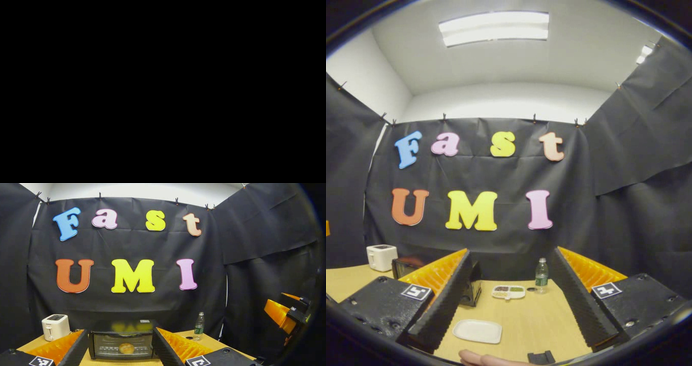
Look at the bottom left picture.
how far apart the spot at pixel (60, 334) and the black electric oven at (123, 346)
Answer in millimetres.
371
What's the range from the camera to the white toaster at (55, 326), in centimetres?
48.4
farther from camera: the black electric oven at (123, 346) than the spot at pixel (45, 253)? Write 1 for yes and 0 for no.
0
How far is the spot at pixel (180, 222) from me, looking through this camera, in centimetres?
117.8
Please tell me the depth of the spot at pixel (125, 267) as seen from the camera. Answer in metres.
0.993
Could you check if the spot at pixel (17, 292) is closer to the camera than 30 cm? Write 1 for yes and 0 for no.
0
